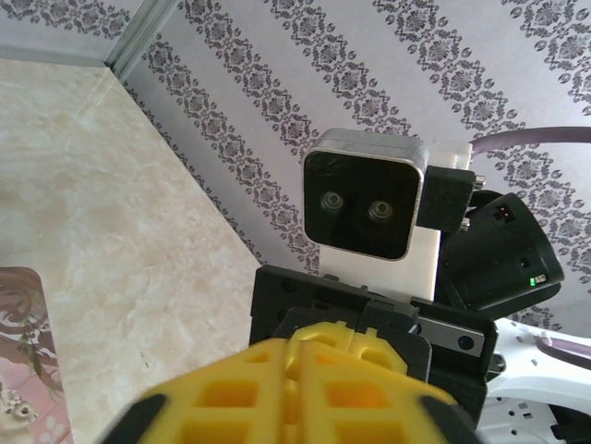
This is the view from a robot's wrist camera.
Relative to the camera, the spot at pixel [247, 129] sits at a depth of 73.0 cm.
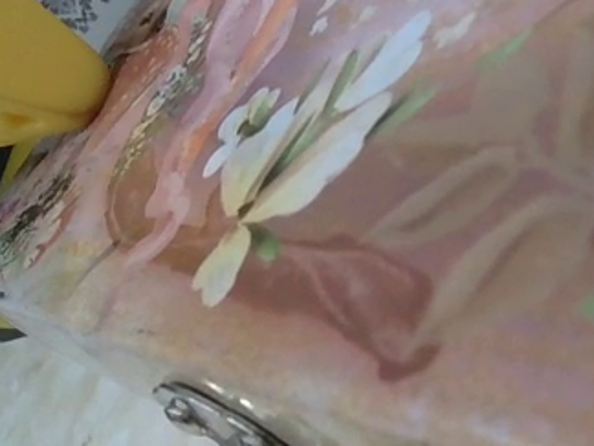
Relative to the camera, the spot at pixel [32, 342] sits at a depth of 41.1 cm.
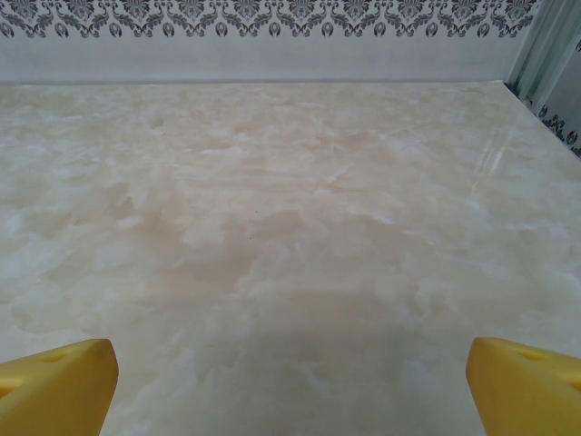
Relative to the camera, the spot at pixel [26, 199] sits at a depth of 26.2 cm.
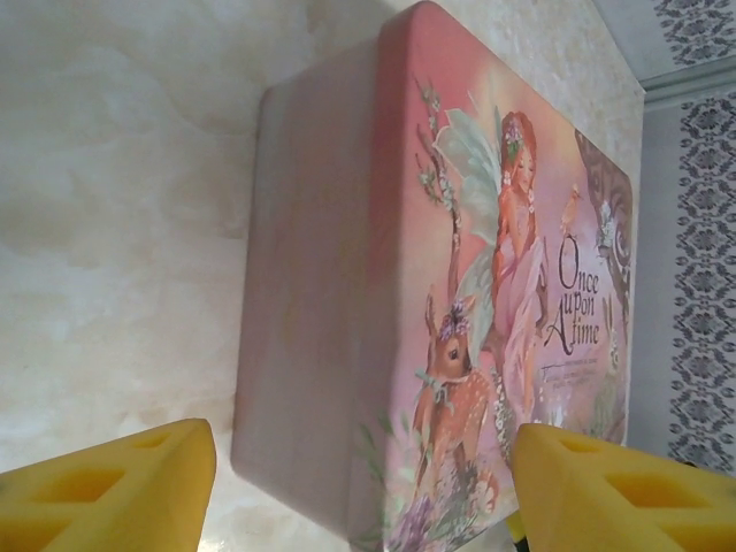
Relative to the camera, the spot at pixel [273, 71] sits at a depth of 20.0 cm.
